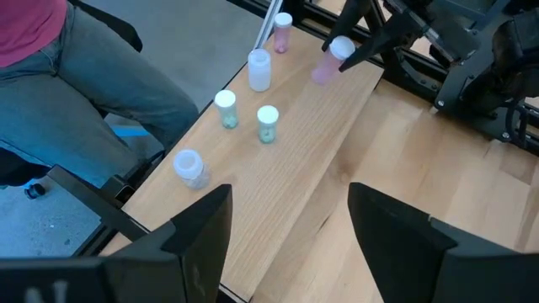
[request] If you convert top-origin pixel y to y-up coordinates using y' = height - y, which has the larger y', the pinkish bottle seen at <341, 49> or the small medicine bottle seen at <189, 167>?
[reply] the pinkish bottle
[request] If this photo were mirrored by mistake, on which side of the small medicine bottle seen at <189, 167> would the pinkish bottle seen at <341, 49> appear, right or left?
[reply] left
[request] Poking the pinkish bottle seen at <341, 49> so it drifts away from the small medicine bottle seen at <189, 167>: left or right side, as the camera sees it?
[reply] left
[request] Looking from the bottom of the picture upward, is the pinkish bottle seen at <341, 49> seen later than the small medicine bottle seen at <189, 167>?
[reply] yes
